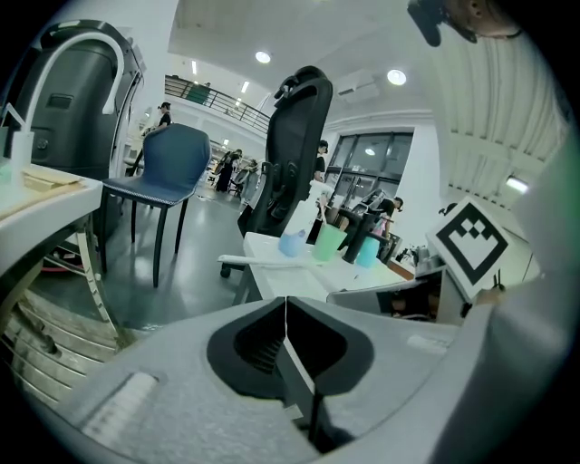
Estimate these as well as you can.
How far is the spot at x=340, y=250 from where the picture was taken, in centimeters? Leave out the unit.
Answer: 49.4
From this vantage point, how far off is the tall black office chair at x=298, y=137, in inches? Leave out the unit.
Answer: 16.7
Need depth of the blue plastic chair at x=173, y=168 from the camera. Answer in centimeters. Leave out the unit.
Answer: 62.0
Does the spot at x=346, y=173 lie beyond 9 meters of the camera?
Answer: no
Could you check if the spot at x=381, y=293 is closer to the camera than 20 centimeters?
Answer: yes
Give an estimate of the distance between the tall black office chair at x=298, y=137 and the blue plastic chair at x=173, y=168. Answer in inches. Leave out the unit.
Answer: 28.7
